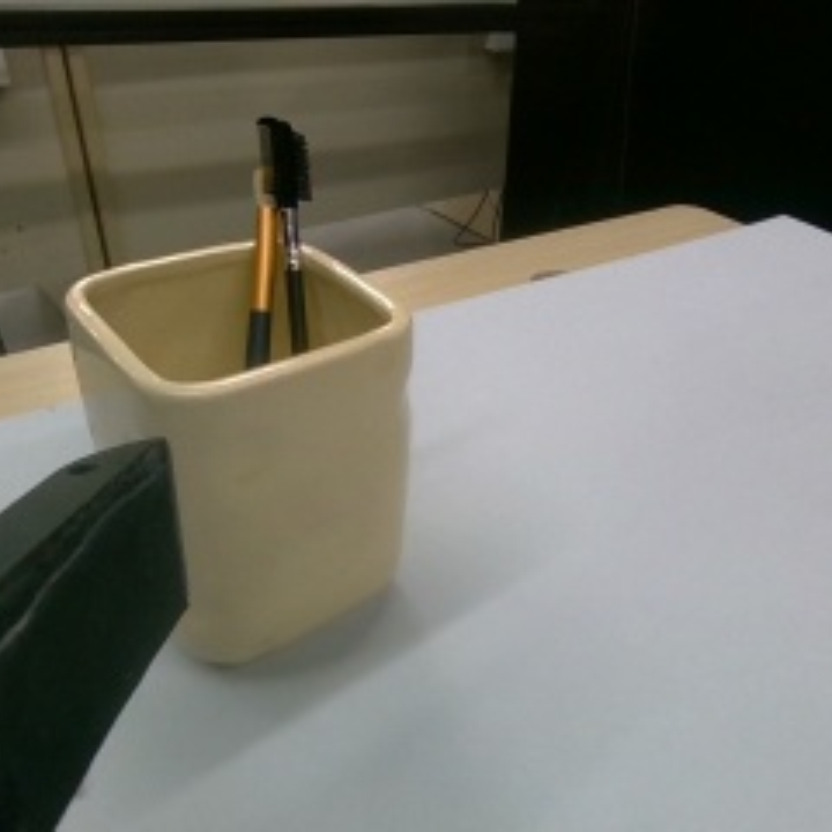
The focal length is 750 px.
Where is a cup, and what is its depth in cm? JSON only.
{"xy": [247, 455], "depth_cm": 19.6}
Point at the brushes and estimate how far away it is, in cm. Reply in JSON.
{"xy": [265, 258], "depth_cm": 25.2}
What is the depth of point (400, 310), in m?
0.224
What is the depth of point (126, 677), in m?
0.078
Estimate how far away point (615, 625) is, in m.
0.273
